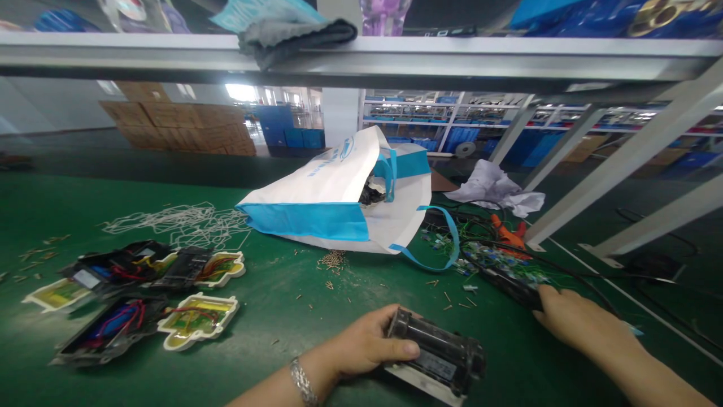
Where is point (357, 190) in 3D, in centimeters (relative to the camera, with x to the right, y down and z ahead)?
(0.6, -2.7, 28.6)

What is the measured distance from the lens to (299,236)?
40.4 centimetres

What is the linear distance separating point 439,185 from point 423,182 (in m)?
0.252

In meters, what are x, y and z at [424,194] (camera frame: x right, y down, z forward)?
(0.213, -0.036, 0.536)

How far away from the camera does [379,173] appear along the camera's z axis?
2.144 feet

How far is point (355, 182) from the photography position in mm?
304

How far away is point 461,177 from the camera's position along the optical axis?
966mm

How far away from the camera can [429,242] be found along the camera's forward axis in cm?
45.8

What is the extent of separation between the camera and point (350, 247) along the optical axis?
0.358m

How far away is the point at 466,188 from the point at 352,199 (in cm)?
56.6

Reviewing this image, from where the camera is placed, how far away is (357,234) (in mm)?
303

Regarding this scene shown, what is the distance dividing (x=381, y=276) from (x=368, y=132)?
1.293ft

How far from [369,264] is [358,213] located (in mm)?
195

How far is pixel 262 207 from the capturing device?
437 millimetres

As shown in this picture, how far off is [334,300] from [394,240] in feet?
0.656

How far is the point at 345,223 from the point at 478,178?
58.3cm

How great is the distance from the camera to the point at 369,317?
226 millimetres

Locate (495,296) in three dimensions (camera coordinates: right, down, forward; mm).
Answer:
(264, 228, 333)
